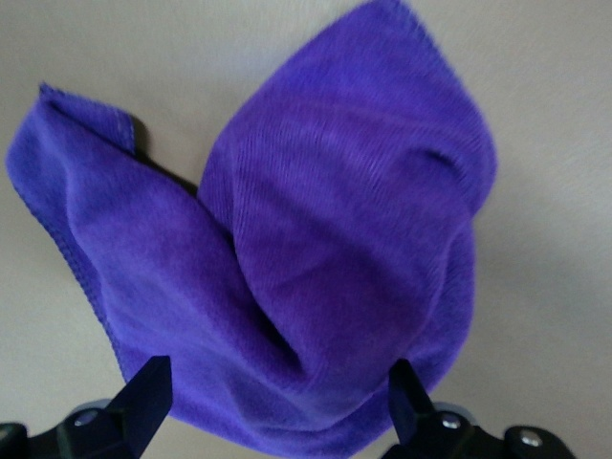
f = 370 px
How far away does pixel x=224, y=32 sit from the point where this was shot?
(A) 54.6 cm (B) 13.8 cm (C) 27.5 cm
B

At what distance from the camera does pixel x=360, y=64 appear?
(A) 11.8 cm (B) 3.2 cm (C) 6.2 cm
A

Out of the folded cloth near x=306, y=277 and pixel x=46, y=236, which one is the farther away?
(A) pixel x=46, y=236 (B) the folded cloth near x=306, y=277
A

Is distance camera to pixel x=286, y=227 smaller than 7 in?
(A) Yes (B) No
A

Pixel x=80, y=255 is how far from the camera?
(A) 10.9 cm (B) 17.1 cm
B

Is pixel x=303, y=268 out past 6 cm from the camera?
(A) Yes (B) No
A

